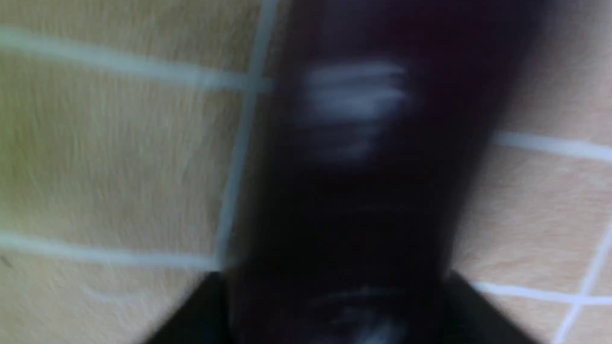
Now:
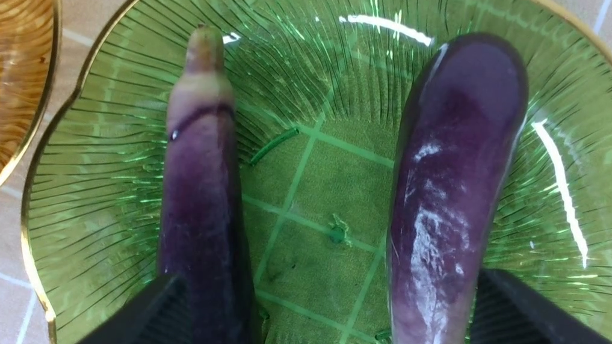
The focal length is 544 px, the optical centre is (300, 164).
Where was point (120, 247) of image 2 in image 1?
out of view
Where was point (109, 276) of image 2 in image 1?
out of view
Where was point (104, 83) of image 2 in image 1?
out of view
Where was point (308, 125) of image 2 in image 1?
out of view
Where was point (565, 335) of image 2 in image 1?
on the gripper
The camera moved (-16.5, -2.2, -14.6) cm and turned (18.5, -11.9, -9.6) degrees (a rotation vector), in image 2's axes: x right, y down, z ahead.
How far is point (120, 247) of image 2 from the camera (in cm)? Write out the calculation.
Match in image 1: out of view, so can't triangulate
Depth ≈ 23.8 cm
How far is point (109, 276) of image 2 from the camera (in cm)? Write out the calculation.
Match in image 1: out of view, so can't triangulate
Depth ≈ 23.7 cm
